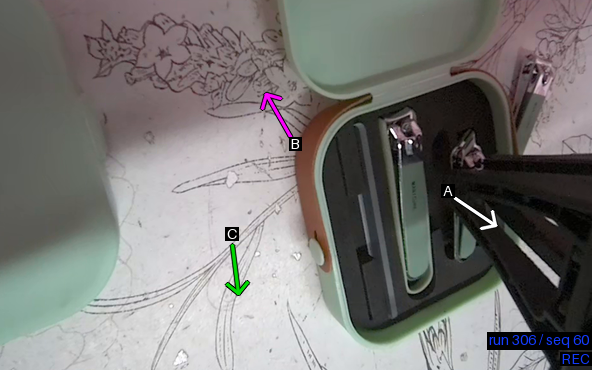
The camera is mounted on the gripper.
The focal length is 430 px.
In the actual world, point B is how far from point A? Approx. 11.3 cm.
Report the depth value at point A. Approx. 19.0 cm.
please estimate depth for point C Approx. 19.3 cm.
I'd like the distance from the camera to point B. Approx. 18.1 cm.
